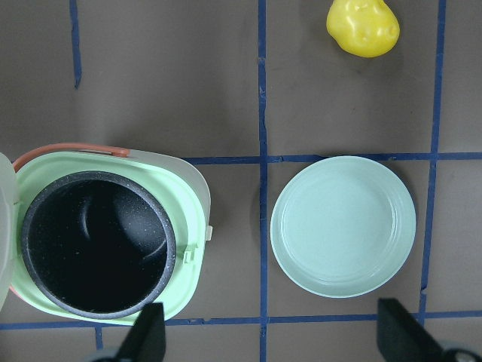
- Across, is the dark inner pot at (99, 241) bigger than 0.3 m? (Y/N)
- N
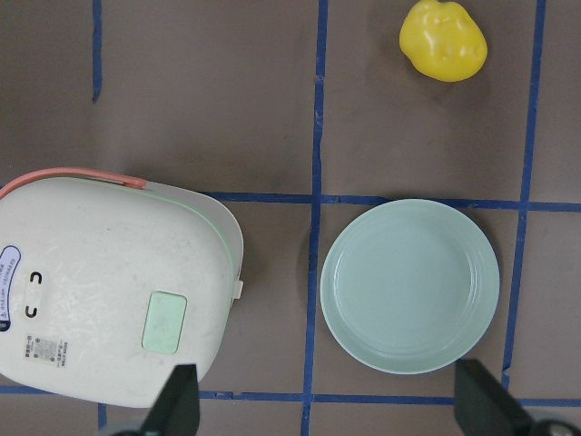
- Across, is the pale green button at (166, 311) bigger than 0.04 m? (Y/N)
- N
